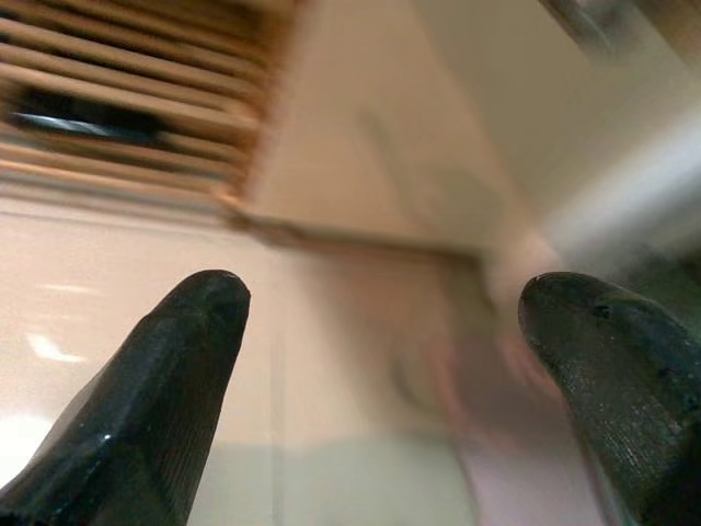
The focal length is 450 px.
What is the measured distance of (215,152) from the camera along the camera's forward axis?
0.846 meters

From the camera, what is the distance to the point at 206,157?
850mm

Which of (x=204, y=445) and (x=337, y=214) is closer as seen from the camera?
(x=204, y=445)

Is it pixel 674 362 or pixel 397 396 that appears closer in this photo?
pixel 674 362

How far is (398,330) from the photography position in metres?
0.880

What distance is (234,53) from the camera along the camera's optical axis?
727 millimetres

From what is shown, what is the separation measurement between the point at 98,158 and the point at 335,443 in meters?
0.673

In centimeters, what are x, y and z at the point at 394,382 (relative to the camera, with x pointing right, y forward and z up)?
(8.6, 84.3, -23.8)

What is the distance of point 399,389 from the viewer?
84.1 cm

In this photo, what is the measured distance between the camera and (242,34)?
2.352 ft

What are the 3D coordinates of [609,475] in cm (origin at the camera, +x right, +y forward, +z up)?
(4.4, 7.5, -3.7)

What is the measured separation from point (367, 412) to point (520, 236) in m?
0.520

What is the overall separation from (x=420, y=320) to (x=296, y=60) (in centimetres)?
55.6

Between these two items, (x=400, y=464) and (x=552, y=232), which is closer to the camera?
(x=400, y=464)

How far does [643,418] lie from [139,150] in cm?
89.7

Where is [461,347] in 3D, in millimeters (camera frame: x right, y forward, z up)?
(230, 908, -184)

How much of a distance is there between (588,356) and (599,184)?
89.9 centimetres

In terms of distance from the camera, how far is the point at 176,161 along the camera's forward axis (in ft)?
2.760

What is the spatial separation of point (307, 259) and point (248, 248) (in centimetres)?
11.7

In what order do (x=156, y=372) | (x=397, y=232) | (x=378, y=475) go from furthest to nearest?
(x=397, y=232) → (x=378, y=475) → (x=156, y=372)

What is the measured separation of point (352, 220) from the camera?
884 mm

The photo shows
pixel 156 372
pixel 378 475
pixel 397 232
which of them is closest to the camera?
pixel 156 372

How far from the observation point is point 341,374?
81.6 centimetres
